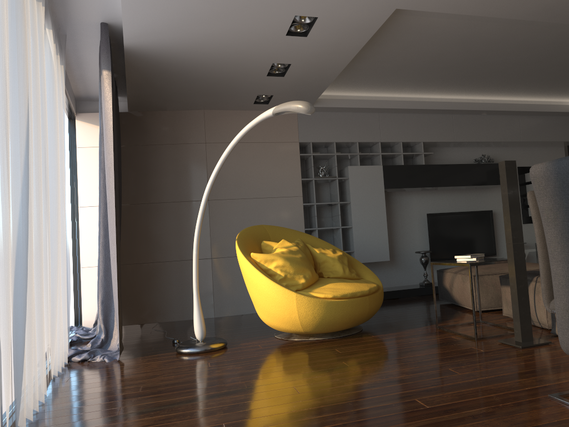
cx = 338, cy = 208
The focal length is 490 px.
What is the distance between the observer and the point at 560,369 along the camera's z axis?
2691 millimetres

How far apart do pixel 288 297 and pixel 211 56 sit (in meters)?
2.25

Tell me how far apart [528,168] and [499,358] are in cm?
538

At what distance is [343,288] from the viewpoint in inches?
159

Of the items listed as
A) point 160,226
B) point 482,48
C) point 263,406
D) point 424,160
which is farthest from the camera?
point 424,160

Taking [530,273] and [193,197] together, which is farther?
[193,197]

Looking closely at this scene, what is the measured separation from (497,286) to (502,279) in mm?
421

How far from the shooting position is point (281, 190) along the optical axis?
6.14 meters

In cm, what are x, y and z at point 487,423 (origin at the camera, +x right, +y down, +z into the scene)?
(61, 88, 200)

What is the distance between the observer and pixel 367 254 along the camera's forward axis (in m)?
6.41

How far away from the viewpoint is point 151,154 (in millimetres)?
5809

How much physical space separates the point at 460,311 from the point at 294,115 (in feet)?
10.4

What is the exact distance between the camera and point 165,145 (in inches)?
230

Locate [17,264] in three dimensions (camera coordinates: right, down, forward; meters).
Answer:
(-1.46, 0.25, 2.22)

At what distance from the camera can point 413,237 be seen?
7.05 metres

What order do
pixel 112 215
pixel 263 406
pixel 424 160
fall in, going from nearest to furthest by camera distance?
1. pixel 263 406
2. pixel 112 215
3. pixel 424 160

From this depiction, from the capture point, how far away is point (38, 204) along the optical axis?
272 centimetres

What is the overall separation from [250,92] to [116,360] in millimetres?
3033

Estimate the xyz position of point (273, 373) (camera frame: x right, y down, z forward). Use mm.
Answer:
(-404, 1021, 3022)

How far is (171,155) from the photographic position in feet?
19.2

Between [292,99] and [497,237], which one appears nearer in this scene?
[292,99]

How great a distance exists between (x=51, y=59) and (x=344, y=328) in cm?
292

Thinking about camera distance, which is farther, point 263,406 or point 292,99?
point 292,99
